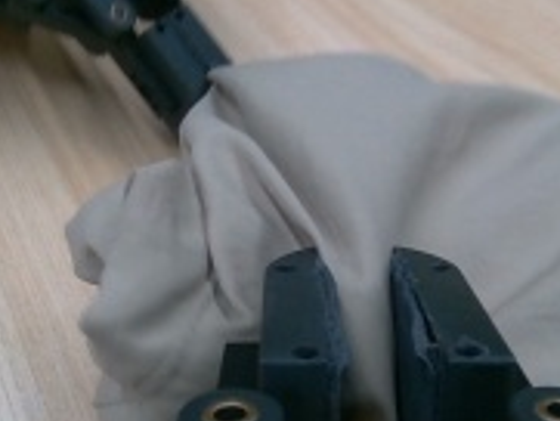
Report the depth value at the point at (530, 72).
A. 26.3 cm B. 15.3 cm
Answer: A
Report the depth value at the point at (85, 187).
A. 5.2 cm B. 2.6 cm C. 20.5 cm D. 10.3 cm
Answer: C
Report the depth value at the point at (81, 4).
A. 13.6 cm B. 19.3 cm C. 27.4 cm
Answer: B
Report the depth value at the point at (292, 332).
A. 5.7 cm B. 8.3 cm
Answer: B
